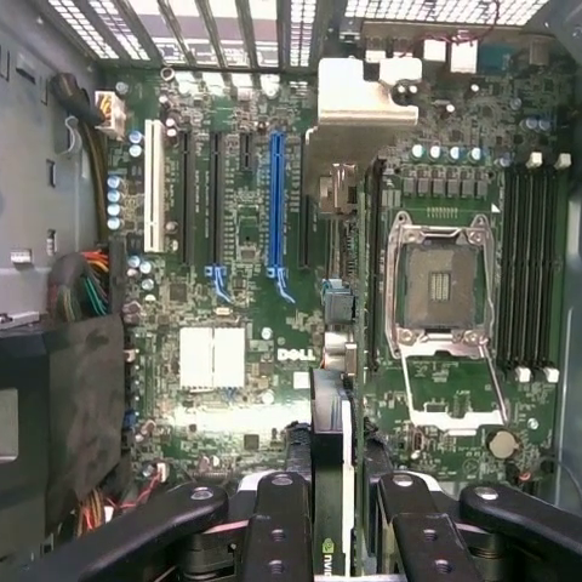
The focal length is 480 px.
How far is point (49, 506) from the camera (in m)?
0.222
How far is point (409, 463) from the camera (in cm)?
34.4
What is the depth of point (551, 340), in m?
0.343
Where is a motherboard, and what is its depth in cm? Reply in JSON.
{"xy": [244, 273], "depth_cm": 33.1}
